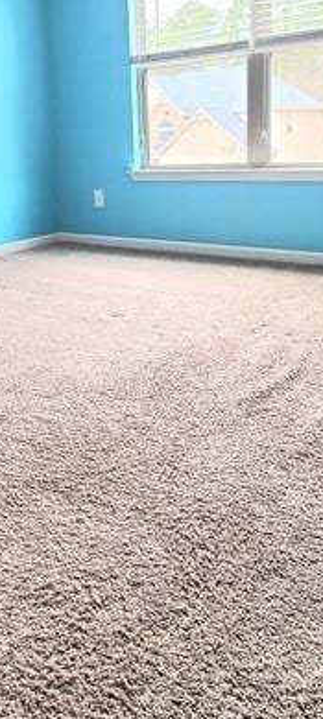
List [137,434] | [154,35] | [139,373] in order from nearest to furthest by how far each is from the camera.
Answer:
[137,434] < [139,373] < [154,35]

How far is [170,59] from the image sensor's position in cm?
319

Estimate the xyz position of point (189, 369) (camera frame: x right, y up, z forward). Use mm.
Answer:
(80, -18, 1838)

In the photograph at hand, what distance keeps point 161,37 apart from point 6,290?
180 centimetres

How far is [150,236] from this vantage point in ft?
12.0

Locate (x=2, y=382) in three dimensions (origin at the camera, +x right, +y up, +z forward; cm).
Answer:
(-49, -6, 176)

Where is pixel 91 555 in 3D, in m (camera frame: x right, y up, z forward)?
(-0.13, -0.34, 1.11)

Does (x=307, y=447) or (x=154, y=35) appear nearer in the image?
(x=307, y=447)

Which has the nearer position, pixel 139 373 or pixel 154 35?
pixel 139 373

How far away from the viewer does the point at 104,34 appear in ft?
11.0

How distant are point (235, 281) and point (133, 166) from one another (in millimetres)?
1219

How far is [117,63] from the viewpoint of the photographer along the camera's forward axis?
3.38 metres

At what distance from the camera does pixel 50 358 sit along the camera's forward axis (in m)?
1.93

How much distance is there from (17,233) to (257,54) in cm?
190

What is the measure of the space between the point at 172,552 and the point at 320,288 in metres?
1.83

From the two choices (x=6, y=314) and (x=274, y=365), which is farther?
(x=6, y=314)

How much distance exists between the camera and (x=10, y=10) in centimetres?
331

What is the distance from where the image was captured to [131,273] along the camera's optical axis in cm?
304

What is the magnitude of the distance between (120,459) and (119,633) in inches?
18.0

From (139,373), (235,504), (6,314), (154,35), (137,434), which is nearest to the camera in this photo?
(235,504)

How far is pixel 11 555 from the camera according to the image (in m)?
1.10

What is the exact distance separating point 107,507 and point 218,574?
0.26 meters

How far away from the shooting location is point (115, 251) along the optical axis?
366cm
